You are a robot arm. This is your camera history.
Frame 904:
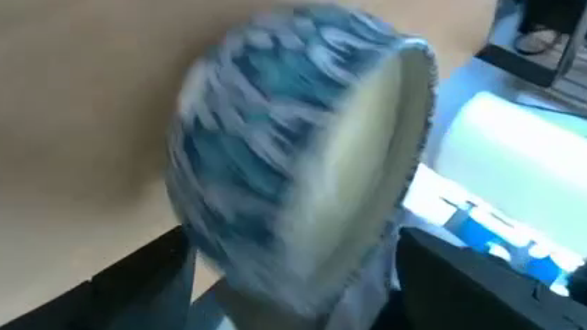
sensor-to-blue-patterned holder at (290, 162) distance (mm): 78
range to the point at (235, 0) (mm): 93
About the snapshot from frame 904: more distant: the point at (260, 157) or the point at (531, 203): point at (531, 203)
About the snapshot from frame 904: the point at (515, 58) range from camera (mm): 196
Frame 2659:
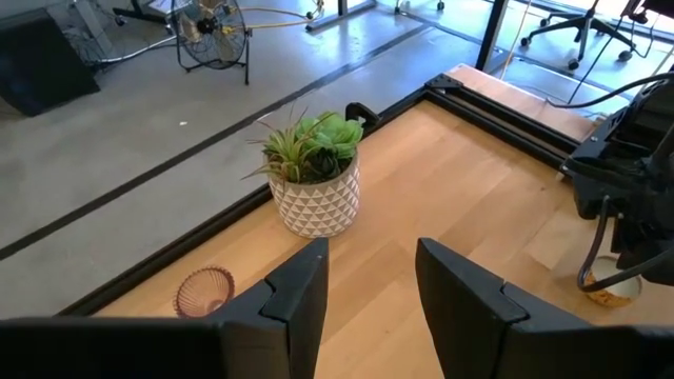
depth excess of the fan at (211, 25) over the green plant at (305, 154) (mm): 1842
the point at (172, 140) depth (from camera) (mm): 2066
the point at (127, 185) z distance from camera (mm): 1831
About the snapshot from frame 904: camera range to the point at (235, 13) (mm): 95
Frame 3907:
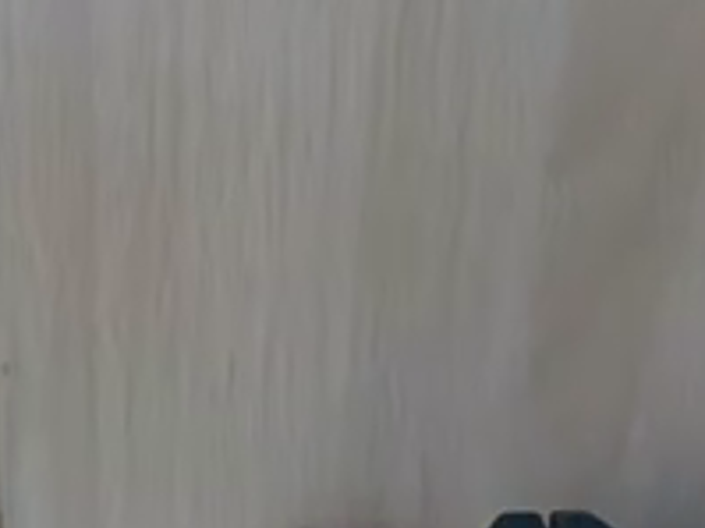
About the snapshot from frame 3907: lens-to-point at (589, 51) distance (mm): 156
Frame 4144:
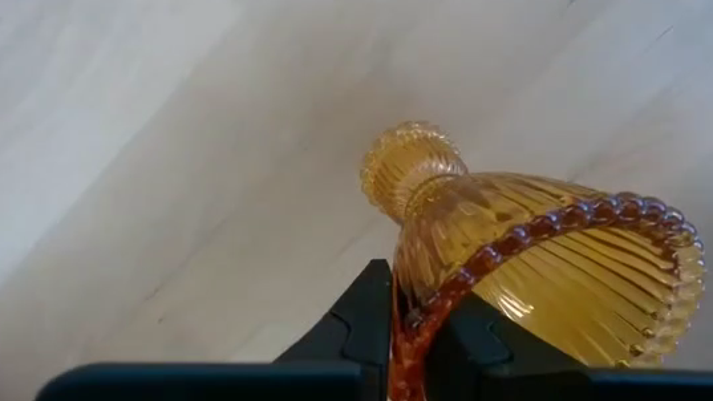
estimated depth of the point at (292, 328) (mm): 204
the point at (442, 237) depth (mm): 89
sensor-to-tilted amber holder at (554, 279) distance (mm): 111
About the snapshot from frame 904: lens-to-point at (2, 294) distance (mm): 90
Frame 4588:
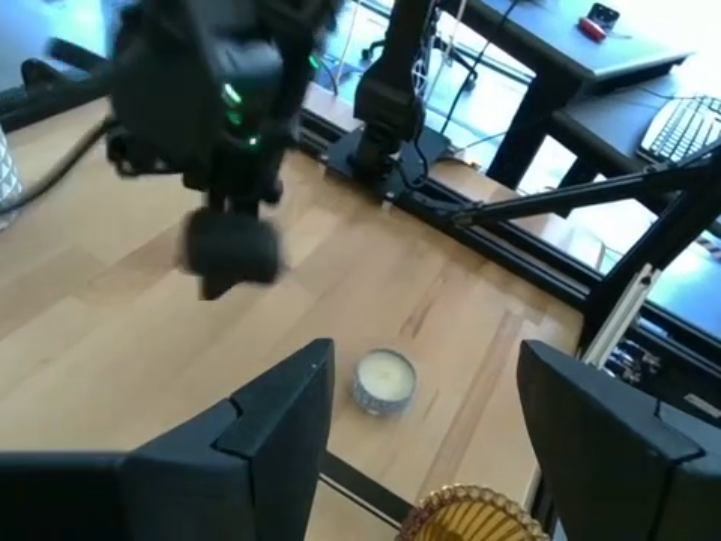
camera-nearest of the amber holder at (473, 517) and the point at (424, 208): amber holder at (473, 517)
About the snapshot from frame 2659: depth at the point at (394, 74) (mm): 2440
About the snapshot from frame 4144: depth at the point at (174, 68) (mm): 158
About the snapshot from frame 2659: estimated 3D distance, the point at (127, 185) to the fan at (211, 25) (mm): 1201
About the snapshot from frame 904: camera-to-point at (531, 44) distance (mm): 681
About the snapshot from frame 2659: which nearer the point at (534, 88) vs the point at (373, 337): point at (373, 337)
